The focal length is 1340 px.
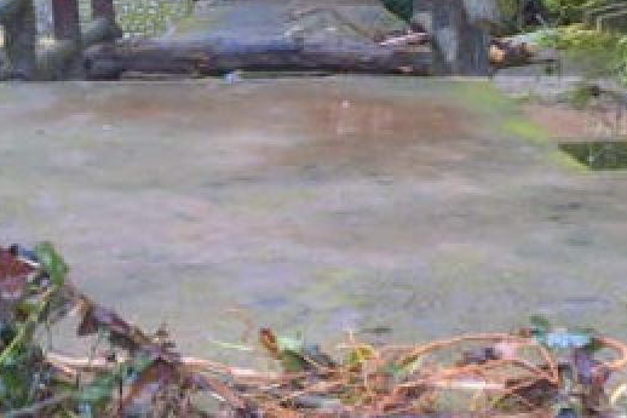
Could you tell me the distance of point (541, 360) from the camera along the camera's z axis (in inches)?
104

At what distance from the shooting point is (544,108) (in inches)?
256

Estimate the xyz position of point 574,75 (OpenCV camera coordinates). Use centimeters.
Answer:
(159, -81, 826)

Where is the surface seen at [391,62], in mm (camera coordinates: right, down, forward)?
(512, -962, 8897)

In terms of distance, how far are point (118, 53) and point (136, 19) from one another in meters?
6.33

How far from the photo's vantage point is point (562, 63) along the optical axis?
879 centimetres

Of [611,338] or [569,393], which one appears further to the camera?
[611,338]

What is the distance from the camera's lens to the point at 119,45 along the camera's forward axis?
915cm

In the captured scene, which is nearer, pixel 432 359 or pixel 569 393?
pixel 569 393

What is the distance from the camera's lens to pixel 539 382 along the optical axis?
230 cm

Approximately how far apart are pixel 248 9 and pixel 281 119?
229 inches

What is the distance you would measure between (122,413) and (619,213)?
243cm

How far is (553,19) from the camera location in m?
11.7

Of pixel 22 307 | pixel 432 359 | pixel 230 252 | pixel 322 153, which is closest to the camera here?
pixel 22 307

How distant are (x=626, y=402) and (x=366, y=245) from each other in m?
1.33

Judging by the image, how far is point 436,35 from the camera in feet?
28.9

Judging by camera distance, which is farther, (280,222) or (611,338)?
(280,222)

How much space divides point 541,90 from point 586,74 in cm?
150

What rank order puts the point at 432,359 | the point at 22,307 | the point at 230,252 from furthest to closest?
the point at 230,252
the point at 432,359
the point at 22,307

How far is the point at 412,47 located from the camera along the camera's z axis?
9299 millimetres

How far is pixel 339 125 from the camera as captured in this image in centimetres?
590

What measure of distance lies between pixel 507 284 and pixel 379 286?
330 millimetres

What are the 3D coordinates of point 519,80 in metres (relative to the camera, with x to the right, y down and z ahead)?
(1.13, -0.70, 7.44)
